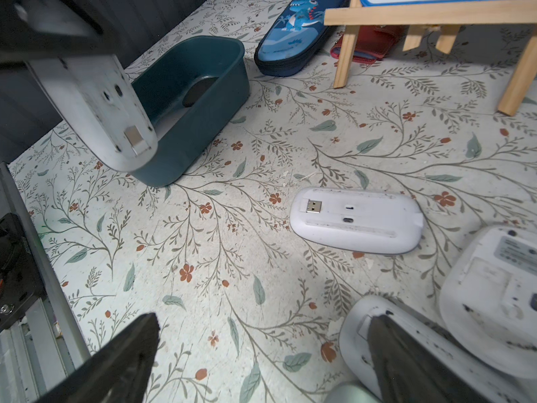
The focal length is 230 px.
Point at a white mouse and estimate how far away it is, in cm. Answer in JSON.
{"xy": [365, 221], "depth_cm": 19.2}
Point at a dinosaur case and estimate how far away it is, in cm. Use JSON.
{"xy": [298, 34], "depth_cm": 35.2}
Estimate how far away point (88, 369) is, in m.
0.062
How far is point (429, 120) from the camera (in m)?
0.255
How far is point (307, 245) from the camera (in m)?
0.222
